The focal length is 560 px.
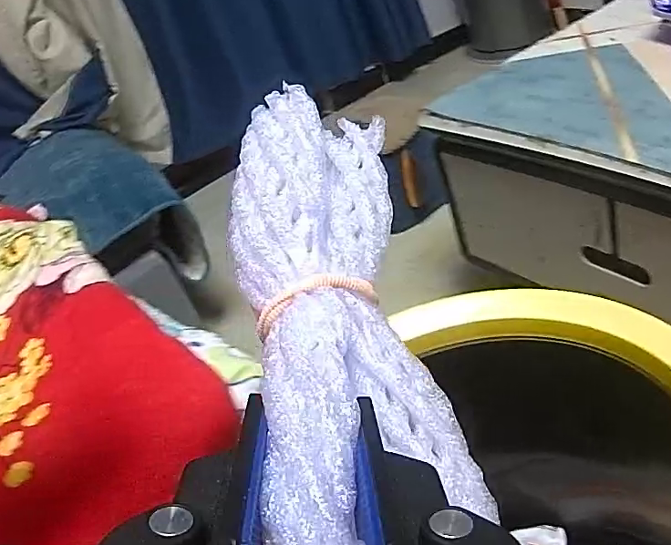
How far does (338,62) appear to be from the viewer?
208.5cm

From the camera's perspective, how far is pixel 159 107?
6.069 ft

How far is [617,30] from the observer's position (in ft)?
2.780

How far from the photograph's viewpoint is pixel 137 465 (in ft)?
0.742

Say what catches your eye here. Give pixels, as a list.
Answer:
- white foam net [324,334]

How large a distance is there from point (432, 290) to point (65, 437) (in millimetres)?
982

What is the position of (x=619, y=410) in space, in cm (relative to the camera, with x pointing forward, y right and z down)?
(28.6, 16.4, 7.9)

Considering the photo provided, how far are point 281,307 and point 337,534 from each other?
0.186ft

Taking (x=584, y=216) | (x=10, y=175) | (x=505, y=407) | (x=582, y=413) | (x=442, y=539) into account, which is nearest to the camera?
(x=442, y=539)

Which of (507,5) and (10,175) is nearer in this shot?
(10,175)

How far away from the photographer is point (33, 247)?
0.425m

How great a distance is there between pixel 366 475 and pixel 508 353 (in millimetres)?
247

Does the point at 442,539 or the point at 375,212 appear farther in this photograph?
the point at 375,212

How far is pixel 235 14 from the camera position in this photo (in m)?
1.808

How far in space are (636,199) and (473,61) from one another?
6.034 feet

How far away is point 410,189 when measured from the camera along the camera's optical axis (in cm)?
130.6

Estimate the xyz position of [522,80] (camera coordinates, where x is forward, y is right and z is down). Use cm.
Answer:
(78.8, 28.8, -29.2)

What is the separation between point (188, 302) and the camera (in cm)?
113.6
